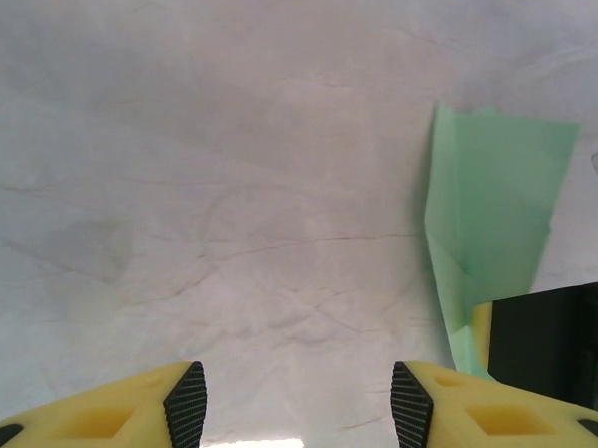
Is the gap between the fingertips and the paper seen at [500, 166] smaller than 40 cm? Answer: yes
